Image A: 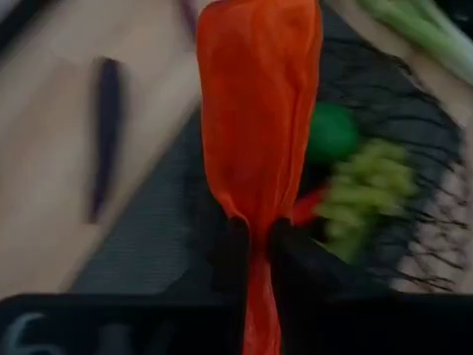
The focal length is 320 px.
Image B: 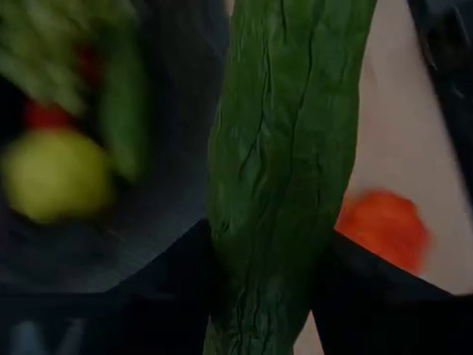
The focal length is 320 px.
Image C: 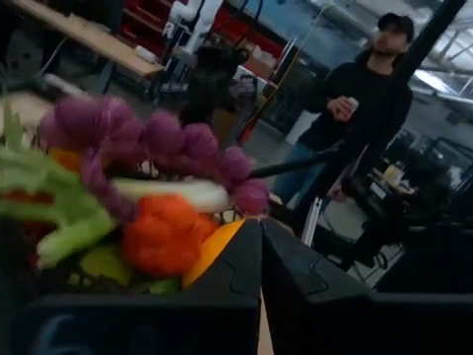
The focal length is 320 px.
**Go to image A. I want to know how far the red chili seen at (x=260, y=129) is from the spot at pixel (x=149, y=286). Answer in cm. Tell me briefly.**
About 28.5 cm.

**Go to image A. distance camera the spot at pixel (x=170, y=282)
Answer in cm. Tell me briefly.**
Its depth is about 33.9 cm.

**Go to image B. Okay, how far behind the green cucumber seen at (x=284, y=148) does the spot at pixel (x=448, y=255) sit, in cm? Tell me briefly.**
About 24.2 cm.

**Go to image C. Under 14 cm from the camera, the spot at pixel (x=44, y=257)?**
Nope.

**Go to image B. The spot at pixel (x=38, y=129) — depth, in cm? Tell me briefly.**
Approximately 24.2 cm.

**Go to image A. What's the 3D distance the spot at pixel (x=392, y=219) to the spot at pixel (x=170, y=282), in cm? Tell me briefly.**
Around 29.3 cm.

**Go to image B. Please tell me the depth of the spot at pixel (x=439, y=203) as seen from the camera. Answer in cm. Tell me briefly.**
About 31.7 cm.

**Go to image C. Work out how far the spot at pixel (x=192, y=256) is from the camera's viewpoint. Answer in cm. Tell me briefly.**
Roughly 29.3 cm from the viewpoint.

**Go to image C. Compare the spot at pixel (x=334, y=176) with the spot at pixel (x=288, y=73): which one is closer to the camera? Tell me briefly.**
The spot at pixel (x=334, y=176), it seems.

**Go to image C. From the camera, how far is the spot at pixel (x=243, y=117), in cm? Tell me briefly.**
Approximately 262.4 cm.

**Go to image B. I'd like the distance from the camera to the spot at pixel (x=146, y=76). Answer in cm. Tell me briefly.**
Roughly 29.5 cm from the viewpoint.

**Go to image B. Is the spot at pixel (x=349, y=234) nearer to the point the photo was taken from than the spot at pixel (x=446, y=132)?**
Yep.

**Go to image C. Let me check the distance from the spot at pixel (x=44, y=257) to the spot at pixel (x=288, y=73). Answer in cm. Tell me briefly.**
Approximately 540.9 cm.

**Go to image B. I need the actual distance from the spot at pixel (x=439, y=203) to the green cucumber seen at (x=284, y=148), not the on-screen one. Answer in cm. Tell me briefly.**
That's roughly 31.4 cm.

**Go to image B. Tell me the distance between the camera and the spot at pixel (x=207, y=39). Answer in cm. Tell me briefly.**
It's roughly 31.3 cm from the lens.

